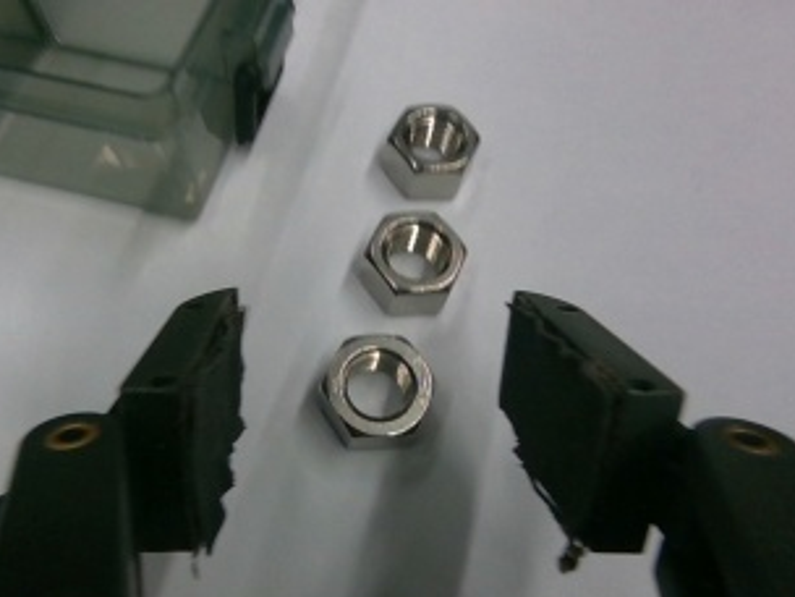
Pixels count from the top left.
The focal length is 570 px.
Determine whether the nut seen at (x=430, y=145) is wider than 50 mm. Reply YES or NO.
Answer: NO.
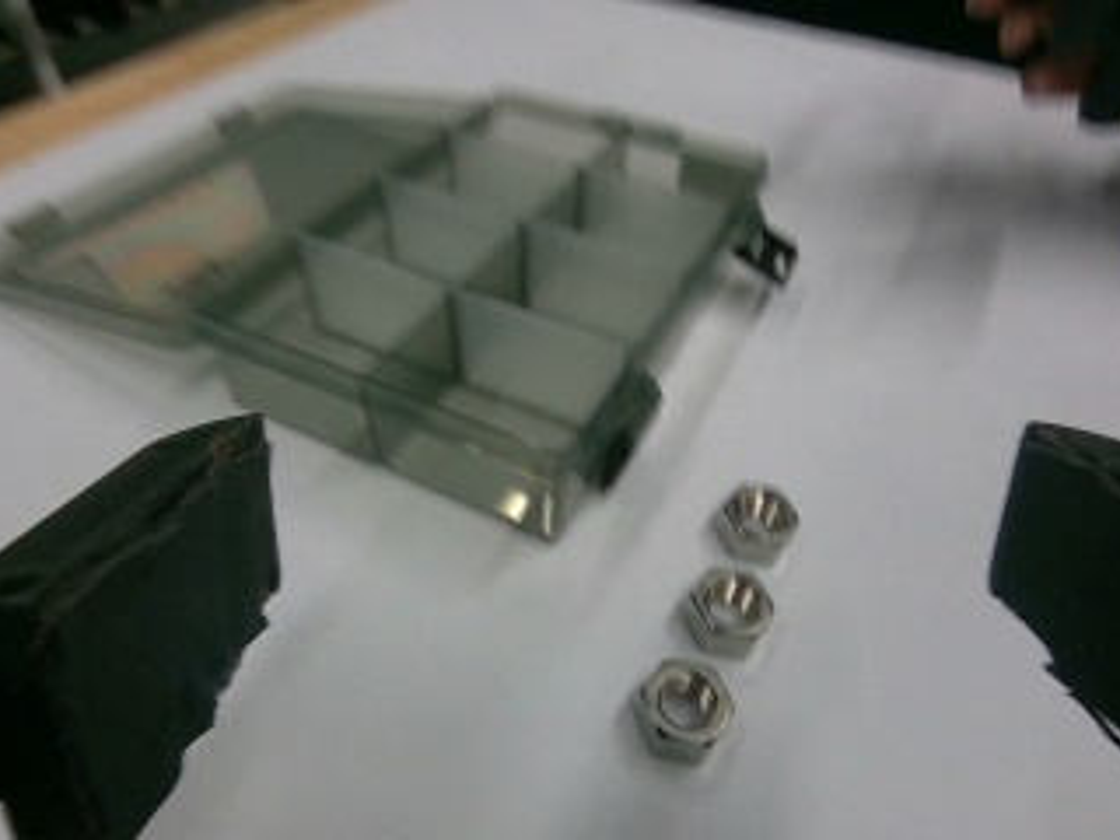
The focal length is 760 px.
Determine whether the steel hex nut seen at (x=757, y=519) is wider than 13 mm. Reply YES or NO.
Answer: YES.
